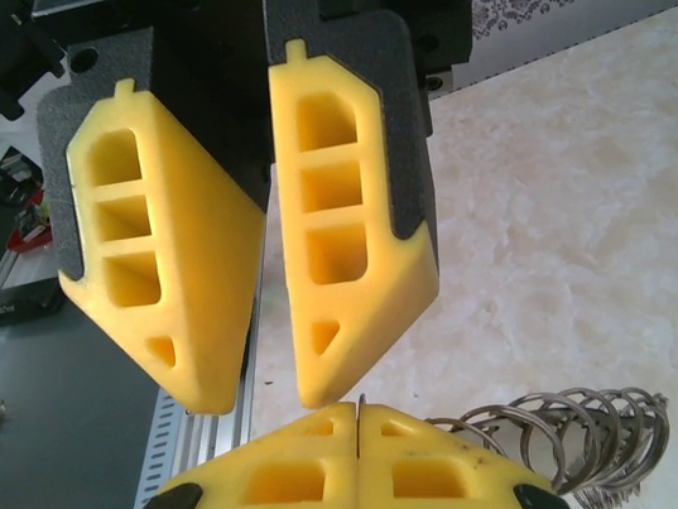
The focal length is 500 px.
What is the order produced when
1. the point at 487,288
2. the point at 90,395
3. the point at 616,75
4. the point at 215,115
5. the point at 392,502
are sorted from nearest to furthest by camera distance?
1. the point at 392,502
2. the point at 215,115
3. the point at 487,288
4. the point at 616,75
5. the point at 90,395

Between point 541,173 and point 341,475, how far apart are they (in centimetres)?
55.1

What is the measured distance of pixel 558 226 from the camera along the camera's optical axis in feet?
1.648

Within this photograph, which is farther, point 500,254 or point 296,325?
point 500,254

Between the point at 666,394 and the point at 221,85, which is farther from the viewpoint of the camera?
the point at 666,394

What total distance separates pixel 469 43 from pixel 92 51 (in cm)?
8.8

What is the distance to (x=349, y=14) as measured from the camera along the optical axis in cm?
8.9

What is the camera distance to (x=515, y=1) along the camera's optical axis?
2.183 ft

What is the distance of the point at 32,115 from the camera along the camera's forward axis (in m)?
0.370

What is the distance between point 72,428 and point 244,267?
61.3 centimetres

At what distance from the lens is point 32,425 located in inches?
25.61

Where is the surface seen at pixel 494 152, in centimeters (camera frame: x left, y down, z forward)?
(-19.2, -12.6, 60.5)

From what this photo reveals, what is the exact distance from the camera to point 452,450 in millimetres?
73

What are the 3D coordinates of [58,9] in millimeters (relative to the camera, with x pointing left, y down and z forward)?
(58, -51, 103)

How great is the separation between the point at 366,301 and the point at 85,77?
75mm

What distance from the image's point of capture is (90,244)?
3.87 inches

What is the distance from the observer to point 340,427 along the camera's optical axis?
0.081 meters

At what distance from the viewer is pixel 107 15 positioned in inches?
4.11

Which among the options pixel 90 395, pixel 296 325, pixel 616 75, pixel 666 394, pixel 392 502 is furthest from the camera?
pixel 90 395

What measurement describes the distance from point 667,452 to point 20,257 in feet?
3.397

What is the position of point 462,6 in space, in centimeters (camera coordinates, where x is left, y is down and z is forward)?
(-2.9, -5.9, 11.5)

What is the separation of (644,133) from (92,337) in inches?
29.43

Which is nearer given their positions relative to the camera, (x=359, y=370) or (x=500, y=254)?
(x=359, y=370)
